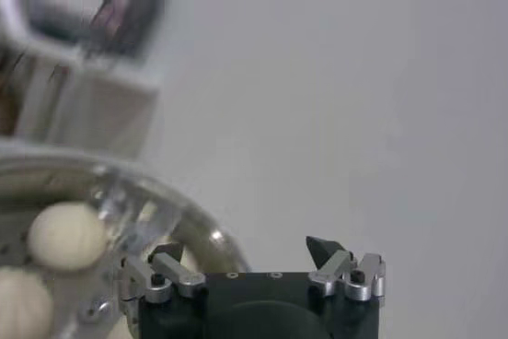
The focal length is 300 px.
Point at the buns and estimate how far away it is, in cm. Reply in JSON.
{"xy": [66, 237], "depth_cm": 30.3}
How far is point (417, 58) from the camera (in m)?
0.446
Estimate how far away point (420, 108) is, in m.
0.434
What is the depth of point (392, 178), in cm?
44.5
